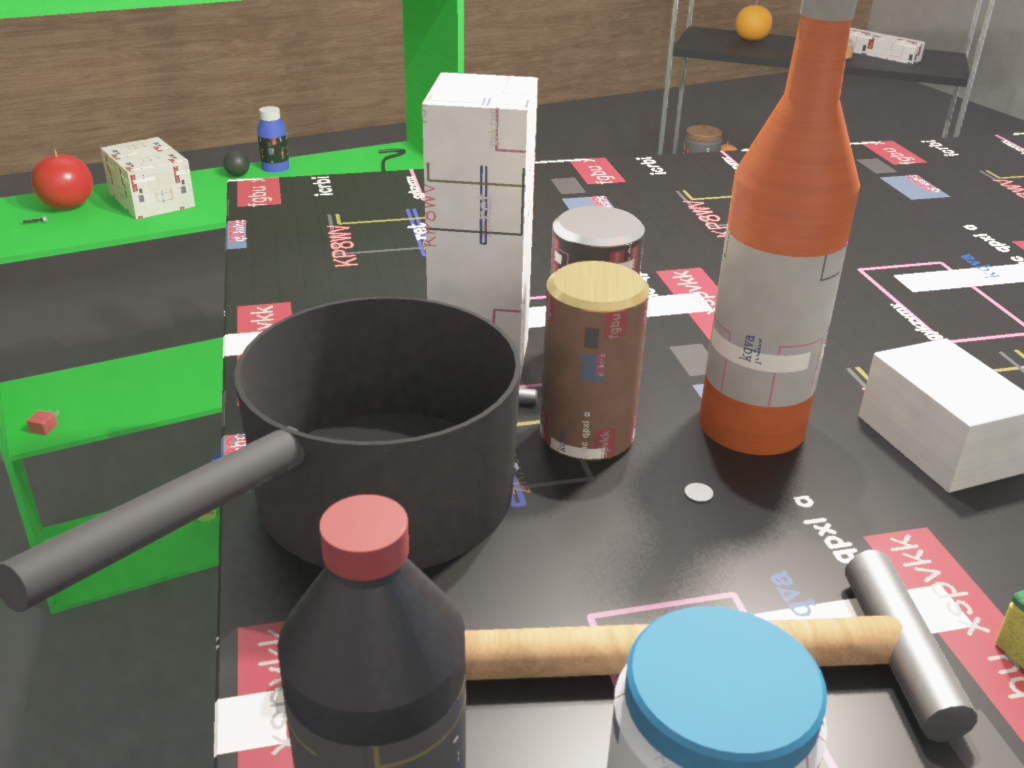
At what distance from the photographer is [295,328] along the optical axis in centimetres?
65.6

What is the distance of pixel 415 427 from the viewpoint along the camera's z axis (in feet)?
2.320

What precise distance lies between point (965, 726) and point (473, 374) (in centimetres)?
35.6

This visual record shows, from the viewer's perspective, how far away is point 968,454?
65.0 cm

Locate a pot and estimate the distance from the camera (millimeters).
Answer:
(335, 395), 701 millimeters

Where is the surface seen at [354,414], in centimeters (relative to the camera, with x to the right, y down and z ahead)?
(-11.2, 2.2, 71.5)

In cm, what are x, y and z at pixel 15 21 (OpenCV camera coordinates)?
(-148.2, -108.2, 300.6)

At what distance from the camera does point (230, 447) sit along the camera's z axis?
0.689 metres

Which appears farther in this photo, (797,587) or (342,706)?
(797,587)

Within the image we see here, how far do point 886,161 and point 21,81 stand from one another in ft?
9.178

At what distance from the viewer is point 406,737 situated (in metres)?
0.360

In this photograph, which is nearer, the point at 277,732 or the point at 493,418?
the point at 277,732

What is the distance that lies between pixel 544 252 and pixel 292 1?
2.740 meters

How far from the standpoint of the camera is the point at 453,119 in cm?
65.9

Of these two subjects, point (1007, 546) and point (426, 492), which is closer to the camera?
point (426, 492)

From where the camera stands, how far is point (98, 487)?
1.888 m

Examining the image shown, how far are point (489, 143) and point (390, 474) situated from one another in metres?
0.244

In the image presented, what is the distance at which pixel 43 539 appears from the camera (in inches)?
68.06
